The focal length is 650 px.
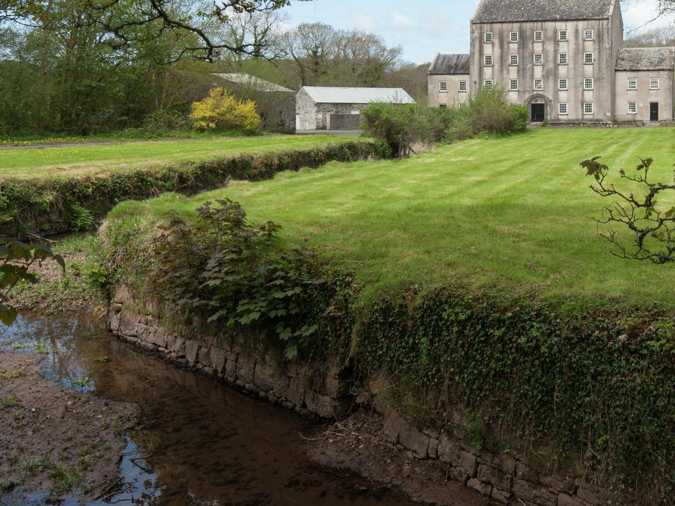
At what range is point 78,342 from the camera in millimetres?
10109

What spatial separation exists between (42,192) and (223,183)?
5.63 meters

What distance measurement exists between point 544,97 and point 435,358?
52.5 meters

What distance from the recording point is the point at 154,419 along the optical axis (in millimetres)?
7805

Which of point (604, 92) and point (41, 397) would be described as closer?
point (41, 397)

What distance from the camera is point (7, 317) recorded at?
3.03 meters

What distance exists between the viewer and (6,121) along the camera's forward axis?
30427mm

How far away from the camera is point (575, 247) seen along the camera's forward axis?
7811 mm

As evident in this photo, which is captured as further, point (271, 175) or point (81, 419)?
point (271, 175)

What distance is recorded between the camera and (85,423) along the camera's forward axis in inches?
297

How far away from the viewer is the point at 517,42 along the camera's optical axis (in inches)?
2113

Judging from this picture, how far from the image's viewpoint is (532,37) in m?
53.0

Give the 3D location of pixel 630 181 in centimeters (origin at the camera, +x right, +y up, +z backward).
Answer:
(614, 151, -1353)

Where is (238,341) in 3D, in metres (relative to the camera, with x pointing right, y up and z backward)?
(-1.27, -1.12, -8.55)

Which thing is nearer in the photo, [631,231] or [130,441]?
[130,441]

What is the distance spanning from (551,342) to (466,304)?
92cm

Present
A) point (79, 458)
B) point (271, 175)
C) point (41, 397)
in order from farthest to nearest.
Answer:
point (271, 175) → point (41, 397) → point (79, 458)

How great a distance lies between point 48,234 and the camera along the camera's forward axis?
15161mm

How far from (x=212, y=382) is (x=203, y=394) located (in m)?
0.35

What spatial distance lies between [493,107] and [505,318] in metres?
28.7

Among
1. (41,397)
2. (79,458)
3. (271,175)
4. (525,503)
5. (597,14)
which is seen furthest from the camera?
(597,14)

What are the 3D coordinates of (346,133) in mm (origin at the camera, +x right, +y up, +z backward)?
(683, 8581, -45934)

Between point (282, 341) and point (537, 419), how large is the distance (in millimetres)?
3292
